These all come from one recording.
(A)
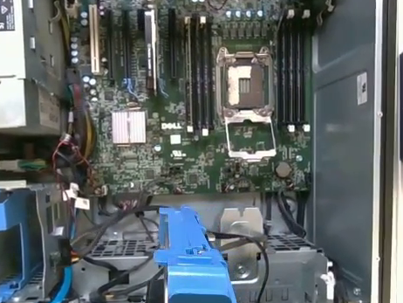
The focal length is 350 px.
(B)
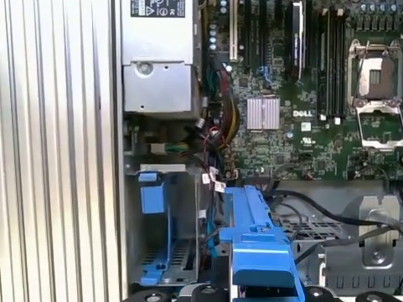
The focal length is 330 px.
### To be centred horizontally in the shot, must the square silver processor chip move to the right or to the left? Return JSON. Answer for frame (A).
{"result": "right"}

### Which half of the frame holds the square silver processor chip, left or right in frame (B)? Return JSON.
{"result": "right"}

